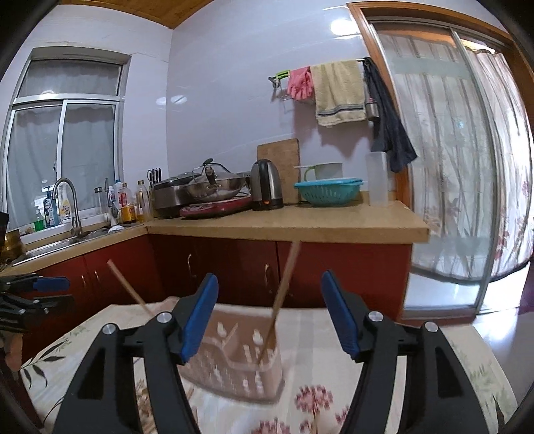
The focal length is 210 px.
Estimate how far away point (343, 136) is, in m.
0.91
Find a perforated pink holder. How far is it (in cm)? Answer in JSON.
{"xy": [223, 367], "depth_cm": 20.6}
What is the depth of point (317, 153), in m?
1.00
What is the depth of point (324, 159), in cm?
98.9
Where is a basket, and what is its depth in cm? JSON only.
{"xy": [321, 192], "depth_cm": 77.5}
